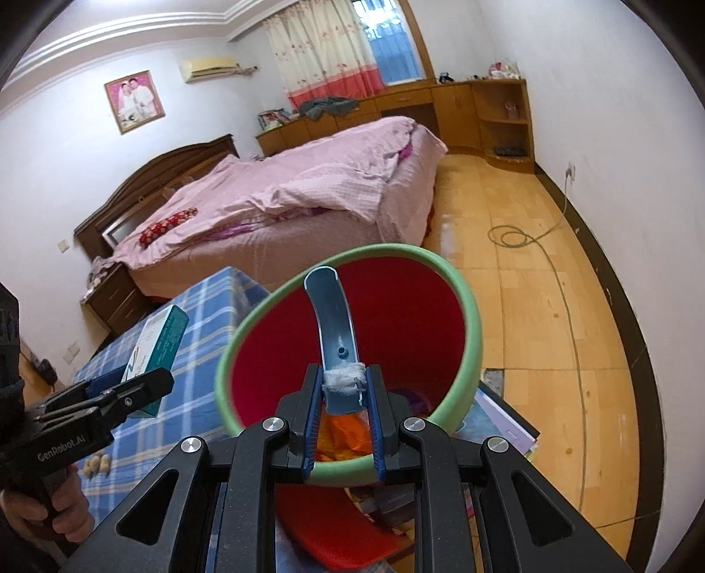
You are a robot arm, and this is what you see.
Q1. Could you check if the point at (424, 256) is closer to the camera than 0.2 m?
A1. no

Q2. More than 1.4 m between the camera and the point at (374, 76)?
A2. yes

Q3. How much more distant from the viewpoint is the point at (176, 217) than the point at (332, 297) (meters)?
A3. 1.23 m

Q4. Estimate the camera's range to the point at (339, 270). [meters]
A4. 0.32 m

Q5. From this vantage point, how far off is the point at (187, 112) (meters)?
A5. 2.05 m

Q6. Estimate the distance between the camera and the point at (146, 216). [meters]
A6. 1.80 m

